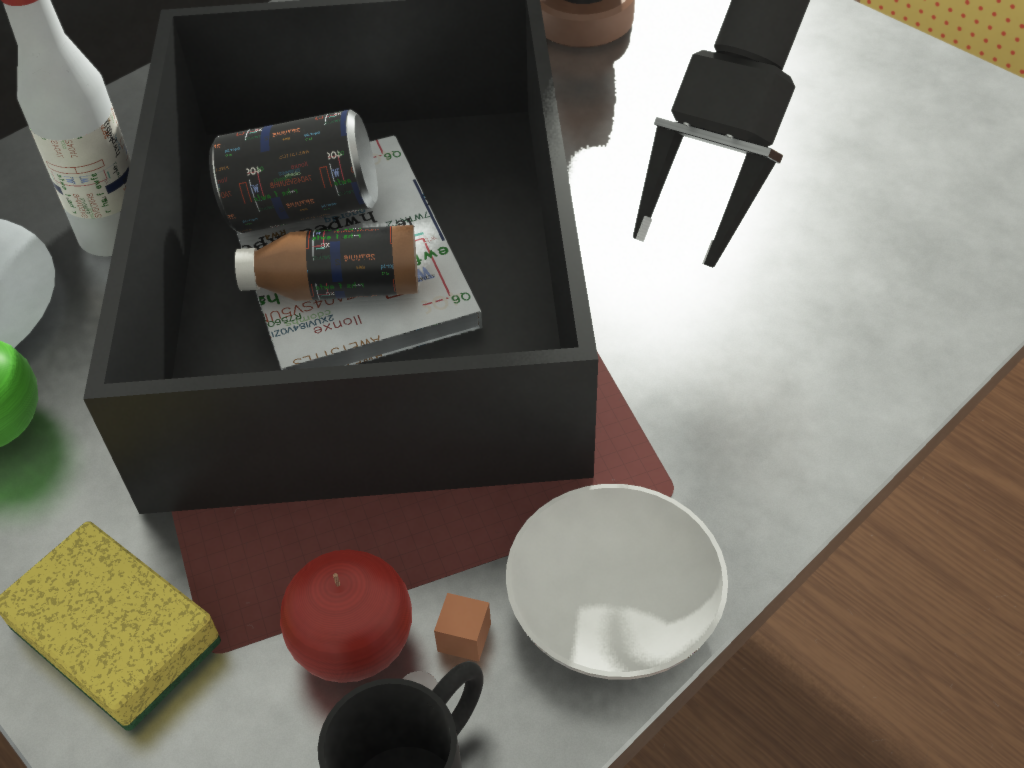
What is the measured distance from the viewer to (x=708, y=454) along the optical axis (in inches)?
31.47

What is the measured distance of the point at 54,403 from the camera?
845 mm

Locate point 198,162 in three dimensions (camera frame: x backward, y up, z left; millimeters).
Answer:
(-990, 184, 261)

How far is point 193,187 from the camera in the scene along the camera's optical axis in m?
0.964

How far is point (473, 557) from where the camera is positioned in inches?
29.64

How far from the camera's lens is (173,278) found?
2.878 ft

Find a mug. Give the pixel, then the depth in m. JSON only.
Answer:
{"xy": [400, 723], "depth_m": 0.647}

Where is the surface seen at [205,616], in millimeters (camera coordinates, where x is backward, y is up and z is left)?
(-696, -136, 179)

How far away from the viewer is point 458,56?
98.7cm

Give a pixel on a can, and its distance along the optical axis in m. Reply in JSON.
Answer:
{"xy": [293, 171], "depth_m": 0.861}

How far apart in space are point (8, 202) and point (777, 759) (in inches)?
38.05

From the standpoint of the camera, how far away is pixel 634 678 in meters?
0.667

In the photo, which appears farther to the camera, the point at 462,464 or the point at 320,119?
the point at 320,119

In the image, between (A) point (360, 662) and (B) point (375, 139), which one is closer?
(A) point (360, 662)

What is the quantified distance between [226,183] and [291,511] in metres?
0.252

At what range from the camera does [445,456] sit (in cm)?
75.9

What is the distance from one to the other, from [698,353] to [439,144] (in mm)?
308

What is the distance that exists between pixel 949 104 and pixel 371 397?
24.29 inches
